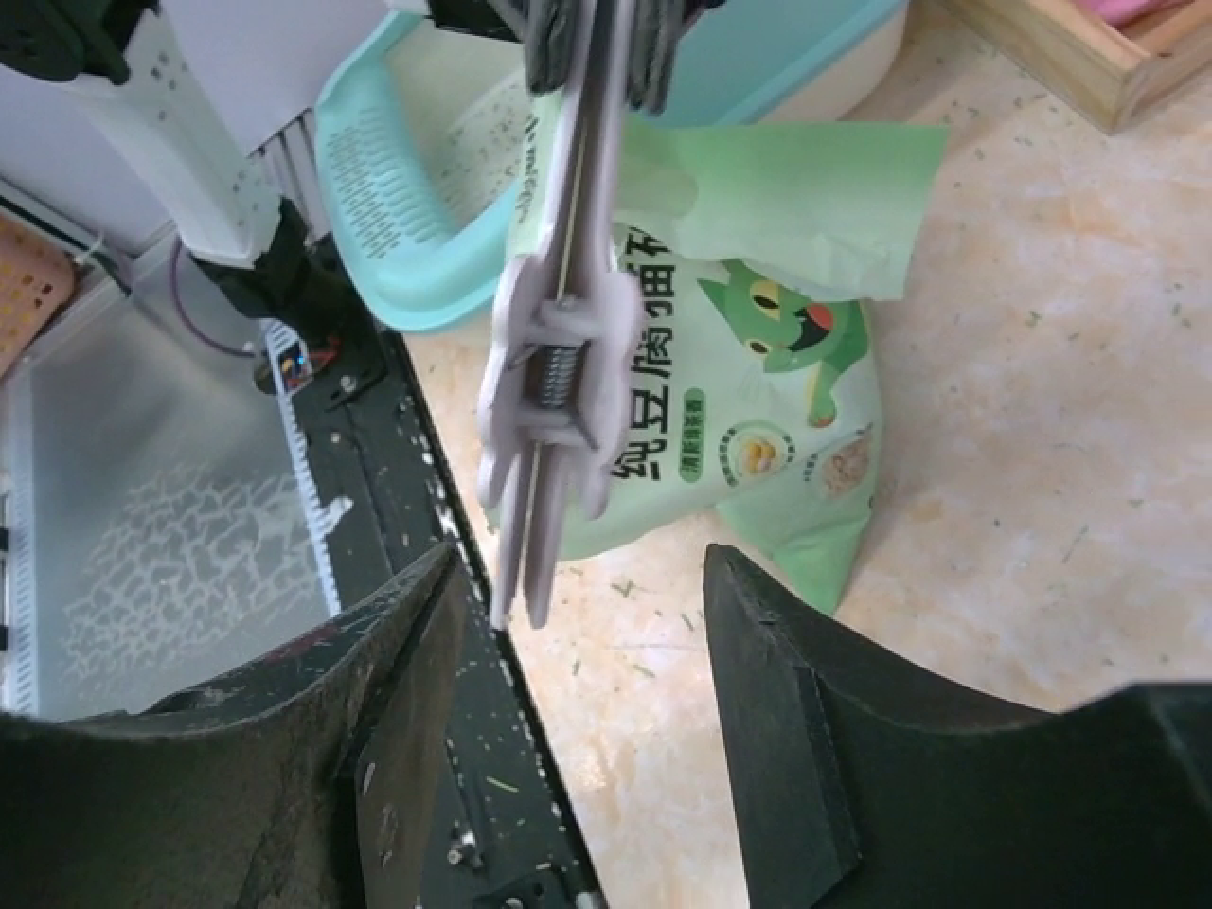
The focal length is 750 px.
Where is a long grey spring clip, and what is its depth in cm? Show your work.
Location: (553, 415)
Opposite edges: (494, 303), (640, 325)
Apparent span = √((640 - 494)² + (325 - 303)²) = 148 px
Physical span ≈ 2.4 cm
Distance from the camera = focal length · physical span / apparent span = 750 · 2.4 / 148 = 12.2 cm
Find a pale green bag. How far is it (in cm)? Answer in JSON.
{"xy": [754, 235], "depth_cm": 35.2}
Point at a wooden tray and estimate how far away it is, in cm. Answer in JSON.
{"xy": [1112, 74], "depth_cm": 42.7}
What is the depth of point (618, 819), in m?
0.449
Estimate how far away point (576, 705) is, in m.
0.483
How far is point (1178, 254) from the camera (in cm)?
42.3
